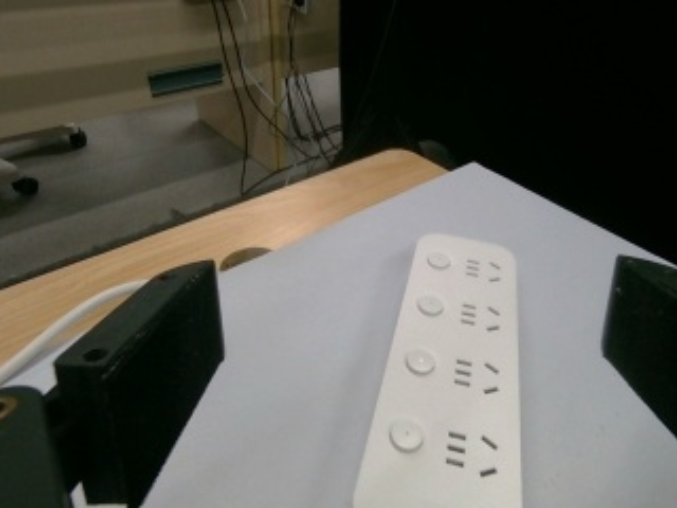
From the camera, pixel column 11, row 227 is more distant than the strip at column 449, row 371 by 115.0 cm.
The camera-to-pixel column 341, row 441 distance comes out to 23.1 cm.
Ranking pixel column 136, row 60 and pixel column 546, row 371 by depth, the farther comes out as pixel column 136, row 60.
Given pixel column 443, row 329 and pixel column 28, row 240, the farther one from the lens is pixel column 28, row 240.
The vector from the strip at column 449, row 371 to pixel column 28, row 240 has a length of 144.8 cm.
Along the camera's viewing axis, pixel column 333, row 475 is 21.8 cm out.
